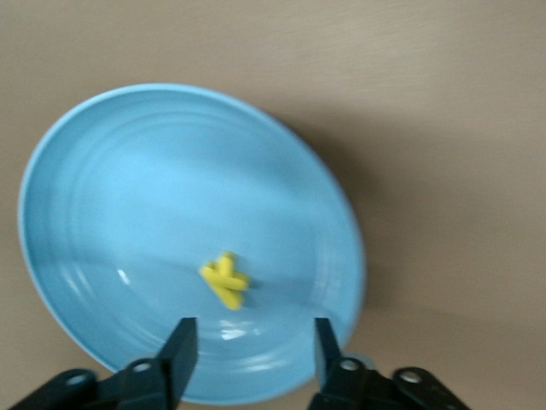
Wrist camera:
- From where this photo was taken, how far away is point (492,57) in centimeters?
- 15.0 centimeters
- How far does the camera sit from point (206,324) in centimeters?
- 21.7 centimeters
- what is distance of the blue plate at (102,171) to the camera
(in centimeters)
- 18.9 centimeters
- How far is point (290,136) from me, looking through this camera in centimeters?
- 15.4 centimeters
